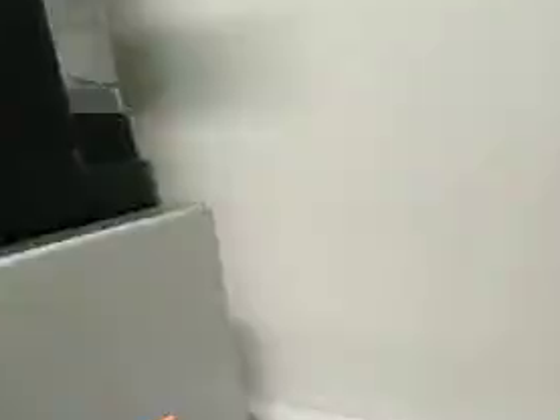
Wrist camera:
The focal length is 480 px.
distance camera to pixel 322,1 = 16.0 inches
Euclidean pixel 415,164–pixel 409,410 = 9.1 inches
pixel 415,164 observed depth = 15.2 inches
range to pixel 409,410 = 16.8 inches
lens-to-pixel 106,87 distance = 16.0 inches
